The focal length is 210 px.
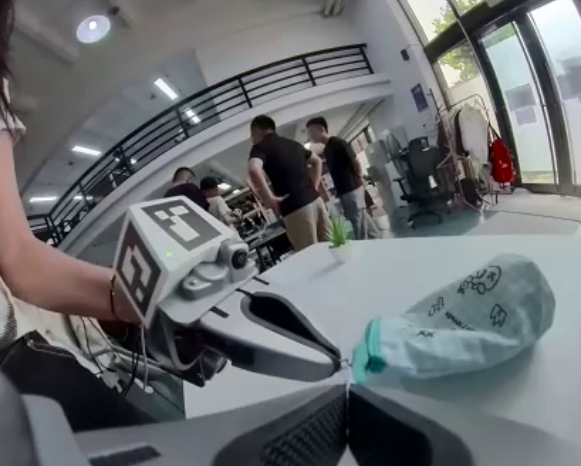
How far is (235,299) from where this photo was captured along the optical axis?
16.4 cm

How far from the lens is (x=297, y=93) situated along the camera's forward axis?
379.0 cm

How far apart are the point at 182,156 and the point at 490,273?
4640 mm

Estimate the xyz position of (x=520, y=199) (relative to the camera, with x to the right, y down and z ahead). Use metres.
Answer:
(2.947, -0.641, 1.848)

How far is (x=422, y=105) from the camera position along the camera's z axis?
3.083 metres

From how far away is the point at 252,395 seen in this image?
239 mm

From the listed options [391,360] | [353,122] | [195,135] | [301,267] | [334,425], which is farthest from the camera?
[353,122]

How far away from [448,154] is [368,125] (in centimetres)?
275.2

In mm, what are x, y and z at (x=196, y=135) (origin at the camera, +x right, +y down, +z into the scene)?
(-1717, -1762, 3861)

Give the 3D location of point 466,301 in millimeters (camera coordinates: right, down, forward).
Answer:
(157, 57, 143)

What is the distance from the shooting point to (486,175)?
221.9 cm

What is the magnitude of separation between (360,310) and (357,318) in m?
0.020

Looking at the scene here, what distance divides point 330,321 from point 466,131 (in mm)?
3398

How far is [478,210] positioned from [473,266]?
2.989m

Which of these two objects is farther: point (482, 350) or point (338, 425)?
point (482, 350)

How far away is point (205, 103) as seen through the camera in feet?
13.293

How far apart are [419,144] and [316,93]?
7.732 feet

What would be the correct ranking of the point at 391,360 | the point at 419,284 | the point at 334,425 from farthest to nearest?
1. the point at 419,284
2. the point at 391,360
3. the point at 334,425

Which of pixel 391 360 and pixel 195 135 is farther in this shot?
pixel 195 135

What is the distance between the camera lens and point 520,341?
0.280ft

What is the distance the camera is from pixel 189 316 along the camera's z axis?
0.133 metres

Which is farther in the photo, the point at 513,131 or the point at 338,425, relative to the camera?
the point at 513,131

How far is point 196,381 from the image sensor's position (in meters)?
0.171
